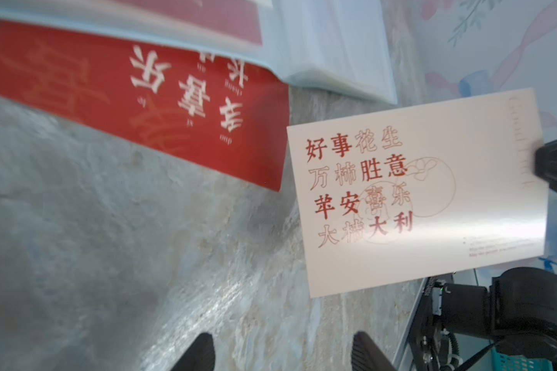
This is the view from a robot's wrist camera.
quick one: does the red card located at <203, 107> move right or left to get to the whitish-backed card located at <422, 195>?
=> Right
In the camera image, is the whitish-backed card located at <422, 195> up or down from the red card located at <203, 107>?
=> Down
